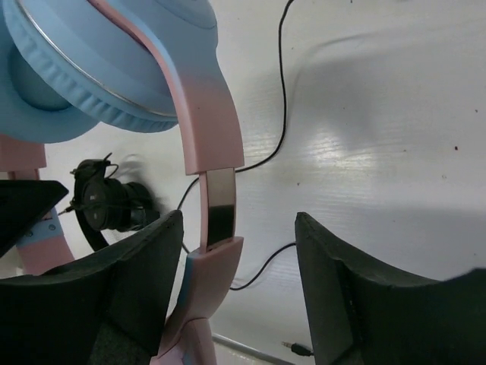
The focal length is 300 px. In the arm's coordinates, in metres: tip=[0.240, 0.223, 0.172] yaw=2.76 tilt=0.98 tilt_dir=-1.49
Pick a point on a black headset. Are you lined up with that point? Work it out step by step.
Black headset: at (105, 203)
Spot straight below the gripper: (337, 196)
Error right in the picture ~ -0.259 m
Error up in the picture ~ -0.017 m
Picture right, in the arm's axes = (cos(yaw), sin(yaw)) = (cos(2.76), sin(2.76)) = (-0.928, 0.372)
Picture up, in the arm's axes = (-sin(yaw), cos(yaw)) = (-0.372, -0.928)
Move = error right * picture right + error up * picture up = -0.259 * (-0.928, 0.372) + (-0.017) * (-0.372, -0.928) = (0.247, -0.081) m
Goal = tip + move = (0.240, 0.223) + (0.247, -0.081) = (0.487, 0.142) m
Length of the move = sqrt(0.247**2 + (-0.081)**2) = 0.260 m
Lined up (within 0.02 m)? 0.260 >= 0.02, so no
